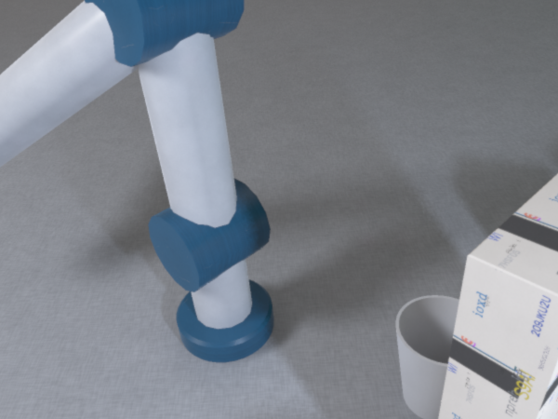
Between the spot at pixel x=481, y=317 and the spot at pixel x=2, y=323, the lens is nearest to the spot at pixel x=481, y=317.
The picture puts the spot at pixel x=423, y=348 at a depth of 56 cm.
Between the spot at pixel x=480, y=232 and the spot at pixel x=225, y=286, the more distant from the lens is the spot at pixel x=480, y=232.
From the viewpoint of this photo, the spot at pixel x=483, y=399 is 29 cm away.
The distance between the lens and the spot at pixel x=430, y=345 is 55 cm.
